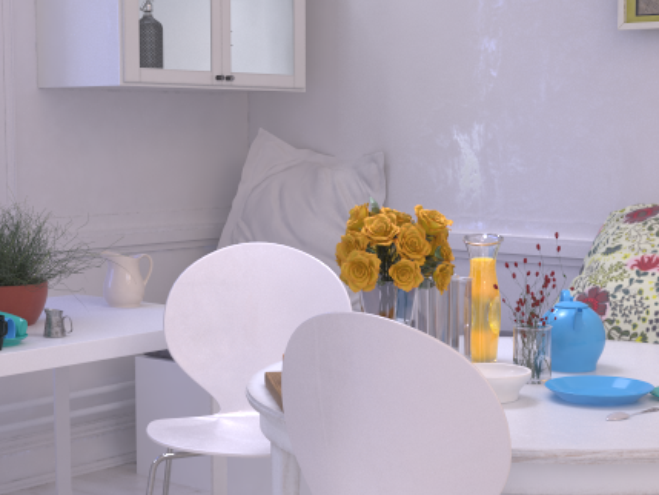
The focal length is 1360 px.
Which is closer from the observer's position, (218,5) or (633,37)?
(633,37)

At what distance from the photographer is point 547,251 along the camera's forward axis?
4184 mm

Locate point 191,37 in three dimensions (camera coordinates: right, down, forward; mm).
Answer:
(-425, -645, 4223)

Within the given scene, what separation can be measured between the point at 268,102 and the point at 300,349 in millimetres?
2897

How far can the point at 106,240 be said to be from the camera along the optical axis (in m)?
4.49

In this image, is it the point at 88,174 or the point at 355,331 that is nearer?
the point at 355,331

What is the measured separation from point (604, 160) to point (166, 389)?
1.53 meters

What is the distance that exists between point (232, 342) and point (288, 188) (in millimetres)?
1531

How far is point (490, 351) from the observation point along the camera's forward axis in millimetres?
2761

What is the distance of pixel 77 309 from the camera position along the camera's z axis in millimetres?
3729

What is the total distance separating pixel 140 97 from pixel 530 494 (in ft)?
9.30

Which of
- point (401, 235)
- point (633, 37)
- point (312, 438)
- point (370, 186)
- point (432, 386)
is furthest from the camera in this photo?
point (370, 186)

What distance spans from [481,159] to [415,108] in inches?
12.2

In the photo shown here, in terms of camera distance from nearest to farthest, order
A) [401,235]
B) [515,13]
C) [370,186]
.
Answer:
[401,235] < [515,13] < [370,186]

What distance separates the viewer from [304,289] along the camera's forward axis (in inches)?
127

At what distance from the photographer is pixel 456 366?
1.94 m

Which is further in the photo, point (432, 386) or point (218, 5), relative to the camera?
point (218, 5)

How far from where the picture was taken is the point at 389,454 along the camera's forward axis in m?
2.00

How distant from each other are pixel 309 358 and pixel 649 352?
1.11 meters

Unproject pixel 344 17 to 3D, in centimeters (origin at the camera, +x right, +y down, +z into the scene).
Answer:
(5, -78, 468)

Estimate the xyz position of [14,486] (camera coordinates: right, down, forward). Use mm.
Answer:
(-968, 735, 4203)

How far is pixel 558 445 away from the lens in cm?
208

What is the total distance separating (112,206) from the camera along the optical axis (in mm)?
4536
